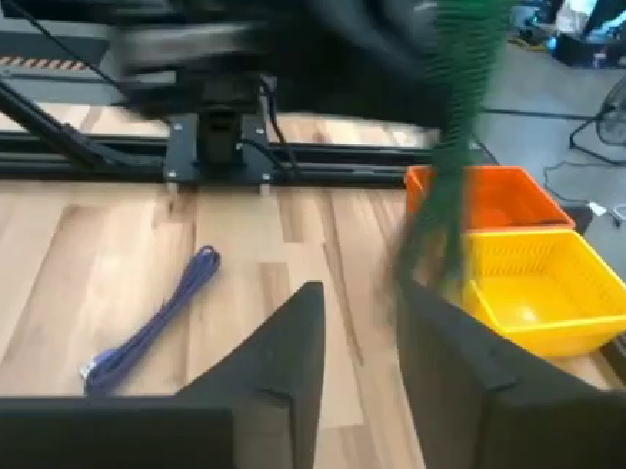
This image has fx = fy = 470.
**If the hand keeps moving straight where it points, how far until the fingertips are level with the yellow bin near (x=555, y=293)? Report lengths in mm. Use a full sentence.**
Looking down the gripper's axis, the fingertips are behind the yellow bin near (x=555, y=293) by 328 millimeters.

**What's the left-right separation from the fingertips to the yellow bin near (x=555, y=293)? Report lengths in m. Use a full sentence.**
To be in line with the yellow bin near (x=555, y=293), the fingertips should slide 0.235 meters to the right.

